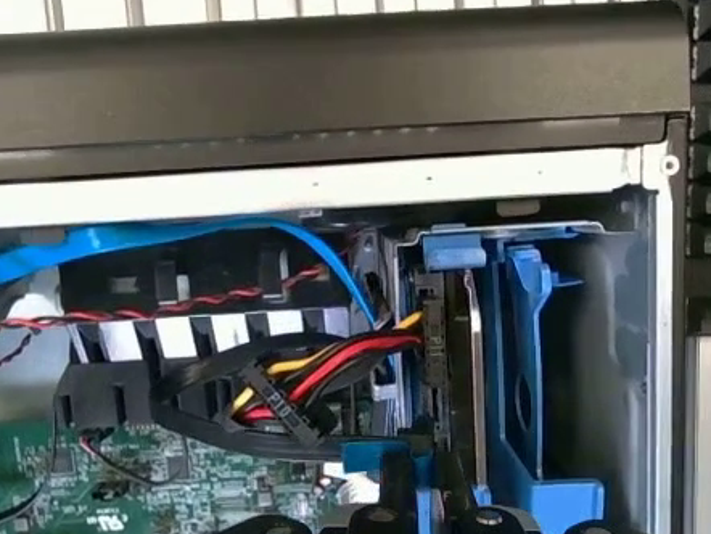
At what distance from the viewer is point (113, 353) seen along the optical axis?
23.9 cm

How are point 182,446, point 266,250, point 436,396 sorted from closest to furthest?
point 436,396
point 266,250
point 182,446

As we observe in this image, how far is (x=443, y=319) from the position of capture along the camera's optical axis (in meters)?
0.176

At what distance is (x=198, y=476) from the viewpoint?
1.063 ft

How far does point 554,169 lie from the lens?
16.0 centimetres

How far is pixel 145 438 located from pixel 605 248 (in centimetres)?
24.1

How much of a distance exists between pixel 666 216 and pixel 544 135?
0.039 meters

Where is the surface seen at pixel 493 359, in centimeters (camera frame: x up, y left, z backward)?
(-3.3, -4.8, -22.0)

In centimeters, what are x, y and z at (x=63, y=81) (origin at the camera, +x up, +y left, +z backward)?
(4.5, 7.1, -15.7)

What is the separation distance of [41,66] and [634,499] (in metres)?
0.201

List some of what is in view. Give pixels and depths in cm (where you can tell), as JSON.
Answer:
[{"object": "blue cable", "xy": [161, 234]}, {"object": "disk", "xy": [475, 388], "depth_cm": 18.5}]

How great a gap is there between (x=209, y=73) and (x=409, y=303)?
82mm

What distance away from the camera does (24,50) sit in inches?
6.27

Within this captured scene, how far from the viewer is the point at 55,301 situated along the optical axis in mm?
233

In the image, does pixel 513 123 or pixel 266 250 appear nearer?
pixel 513 123

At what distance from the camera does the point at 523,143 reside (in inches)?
6.28

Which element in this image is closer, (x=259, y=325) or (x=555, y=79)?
(x=555, y=79)

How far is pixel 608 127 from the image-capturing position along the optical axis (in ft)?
0.522
